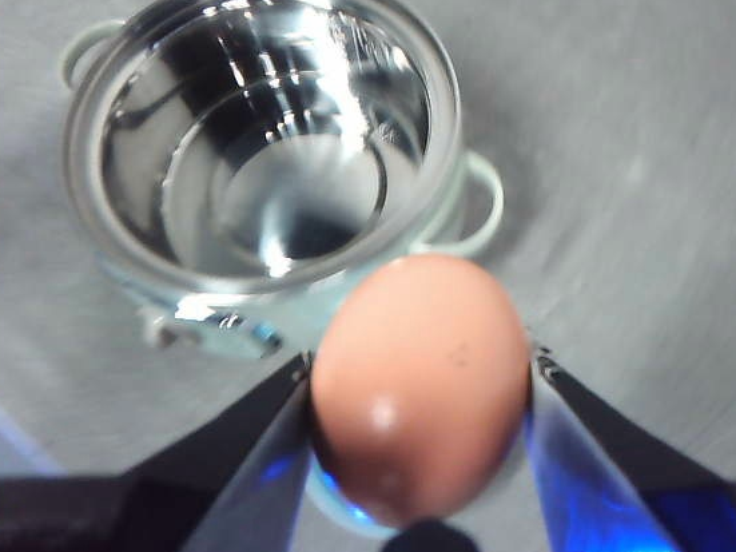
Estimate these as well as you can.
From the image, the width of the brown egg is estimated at 4 cm.
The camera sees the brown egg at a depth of 11 cm.
